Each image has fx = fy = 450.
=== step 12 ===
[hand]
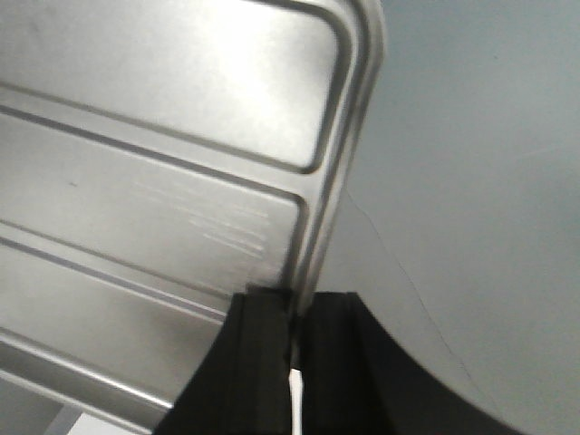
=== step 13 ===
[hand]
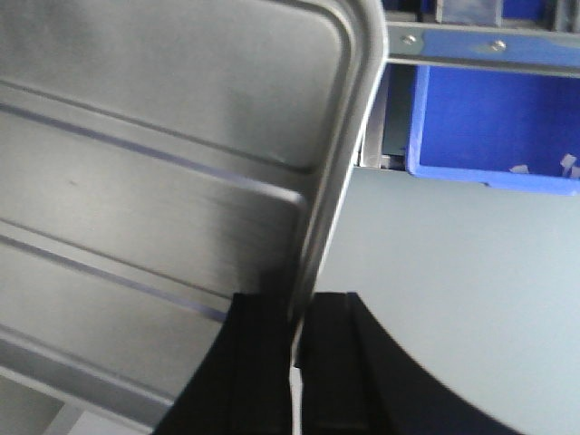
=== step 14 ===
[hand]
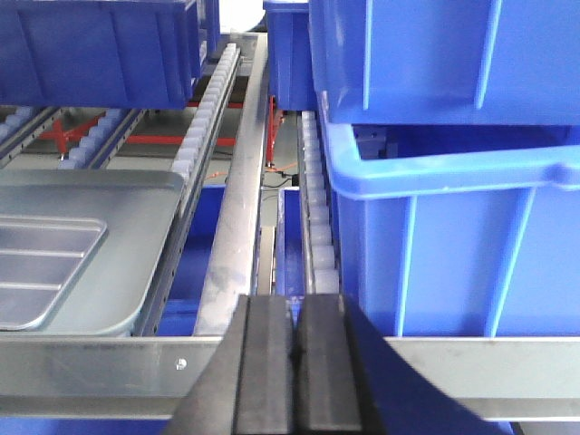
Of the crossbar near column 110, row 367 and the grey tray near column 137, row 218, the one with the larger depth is the grey tray.
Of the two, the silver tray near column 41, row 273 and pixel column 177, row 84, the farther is pixel column 177, row 84.
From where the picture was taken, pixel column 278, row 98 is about 74.2 centimetres away.
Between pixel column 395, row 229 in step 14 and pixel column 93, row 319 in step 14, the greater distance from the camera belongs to pixel column 93, row 319 in step 14.
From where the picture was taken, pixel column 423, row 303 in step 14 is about 31.5 centimetres away.
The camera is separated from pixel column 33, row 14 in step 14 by 65.9 centimetres.
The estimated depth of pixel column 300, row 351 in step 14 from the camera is 9.7 centimetres.
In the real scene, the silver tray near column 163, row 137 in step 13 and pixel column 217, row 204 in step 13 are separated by 2.4 centimetres, point to point.
